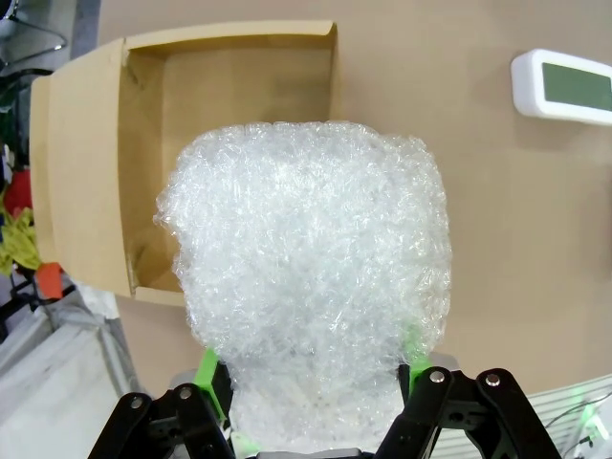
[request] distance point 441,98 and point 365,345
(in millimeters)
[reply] roughly 301 mm
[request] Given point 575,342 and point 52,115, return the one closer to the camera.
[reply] point 52,115
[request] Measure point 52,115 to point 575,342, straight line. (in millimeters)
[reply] roughly 758 mm
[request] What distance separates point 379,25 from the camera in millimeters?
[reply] roughly 306 mm
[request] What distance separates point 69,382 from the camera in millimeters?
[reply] roughly 1149 mm
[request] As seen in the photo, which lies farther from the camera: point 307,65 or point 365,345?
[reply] point 307,65
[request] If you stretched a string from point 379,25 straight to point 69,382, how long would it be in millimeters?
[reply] roughly 1622 mm
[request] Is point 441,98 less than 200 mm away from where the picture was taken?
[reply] no
